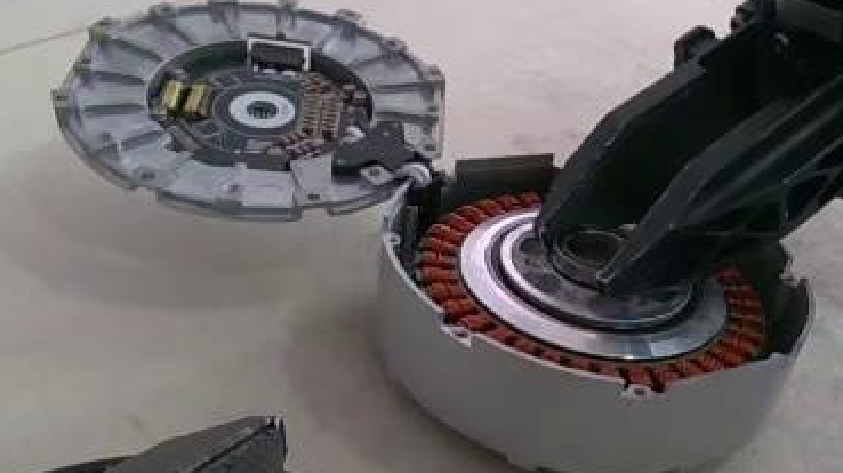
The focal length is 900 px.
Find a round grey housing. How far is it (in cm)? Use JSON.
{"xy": [238, 108], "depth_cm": 20.5}
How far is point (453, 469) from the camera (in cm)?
16.5
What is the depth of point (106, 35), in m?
0.203
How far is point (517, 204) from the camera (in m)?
0.198
